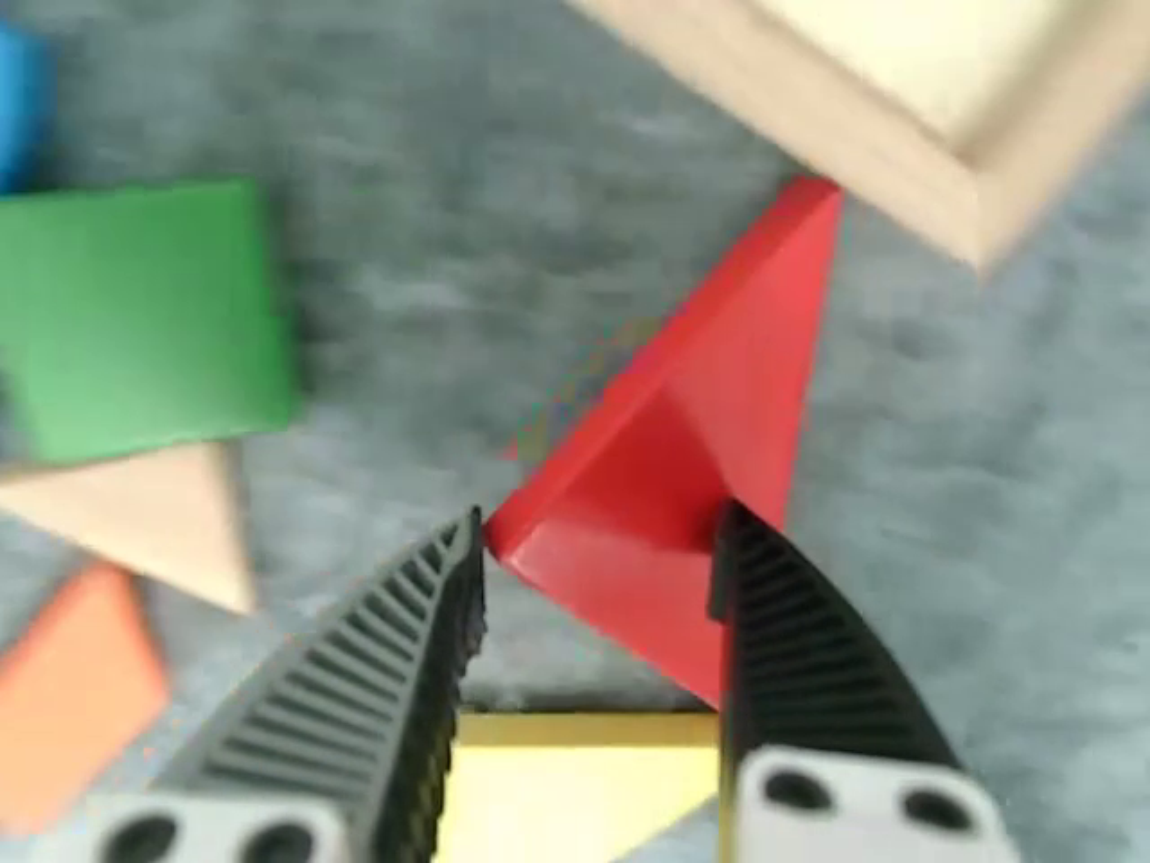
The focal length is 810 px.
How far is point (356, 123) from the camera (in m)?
0.12
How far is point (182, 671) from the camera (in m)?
0.15
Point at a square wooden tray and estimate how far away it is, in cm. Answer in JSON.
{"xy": [953, 112], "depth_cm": 11.4}
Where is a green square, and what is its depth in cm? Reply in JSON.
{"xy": [146, 328], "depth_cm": 11.7}
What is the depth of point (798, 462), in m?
0.14
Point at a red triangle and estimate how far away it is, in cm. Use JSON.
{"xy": [692, 430], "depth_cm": 12.3}
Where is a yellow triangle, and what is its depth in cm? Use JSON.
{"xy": [545, 786], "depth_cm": 15.7}
